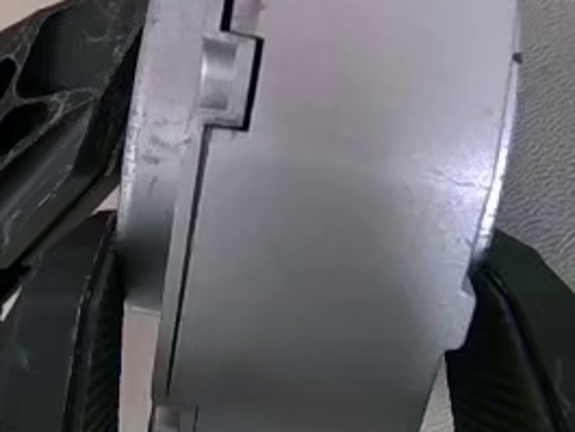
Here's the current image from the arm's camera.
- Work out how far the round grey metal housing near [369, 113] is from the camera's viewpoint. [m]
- approx. 0.07 meters
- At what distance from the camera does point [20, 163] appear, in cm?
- approx. 11 centimeters
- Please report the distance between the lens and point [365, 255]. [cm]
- approx. 8 centimeters
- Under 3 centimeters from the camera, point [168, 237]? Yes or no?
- no
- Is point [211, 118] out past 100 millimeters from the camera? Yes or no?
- no
